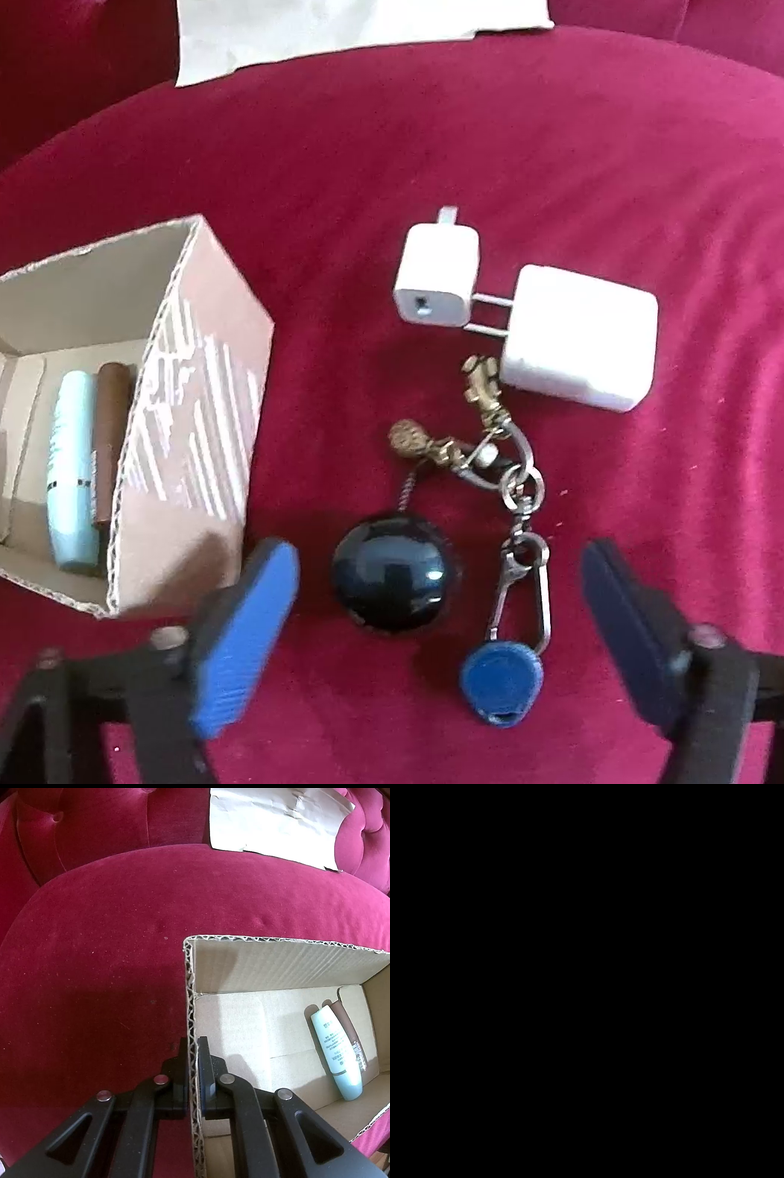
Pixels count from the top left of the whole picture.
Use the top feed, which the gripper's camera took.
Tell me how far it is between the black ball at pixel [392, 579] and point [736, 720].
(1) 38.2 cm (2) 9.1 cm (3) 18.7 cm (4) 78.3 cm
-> 2
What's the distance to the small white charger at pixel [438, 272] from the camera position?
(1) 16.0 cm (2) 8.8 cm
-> 1
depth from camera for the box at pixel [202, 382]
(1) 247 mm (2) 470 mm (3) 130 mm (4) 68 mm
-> 3
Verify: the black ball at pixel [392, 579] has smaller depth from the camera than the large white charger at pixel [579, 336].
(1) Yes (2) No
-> 1
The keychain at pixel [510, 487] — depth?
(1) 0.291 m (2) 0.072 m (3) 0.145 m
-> 3
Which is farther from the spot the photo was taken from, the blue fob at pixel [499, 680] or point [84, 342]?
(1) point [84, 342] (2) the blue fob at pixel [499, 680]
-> 1
